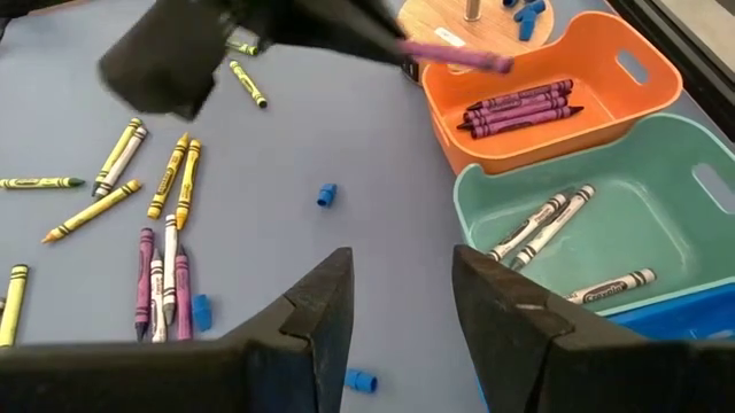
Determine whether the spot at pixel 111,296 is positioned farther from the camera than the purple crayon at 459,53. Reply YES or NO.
YES
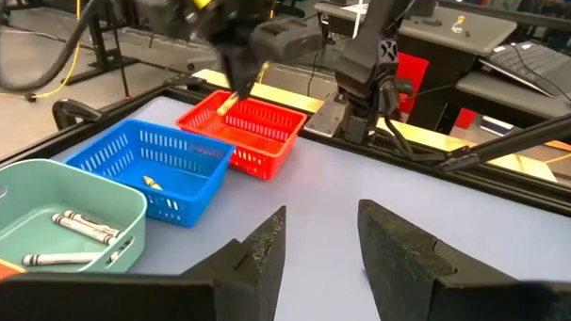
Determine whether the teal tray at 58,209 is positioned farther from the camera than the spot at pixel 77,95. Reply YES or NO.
NO
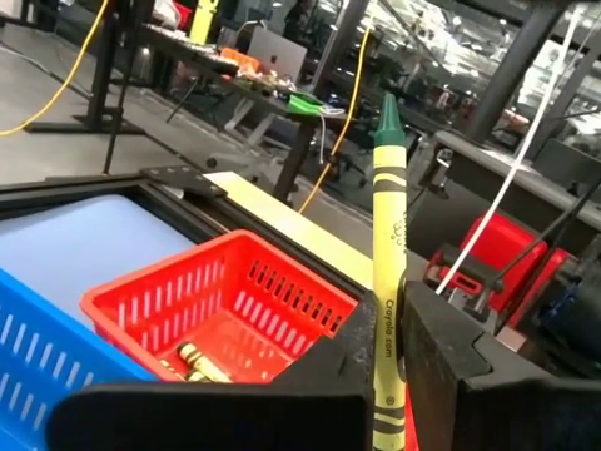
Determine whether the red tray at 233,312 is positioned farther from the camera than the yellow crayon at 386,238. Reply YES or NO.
YES
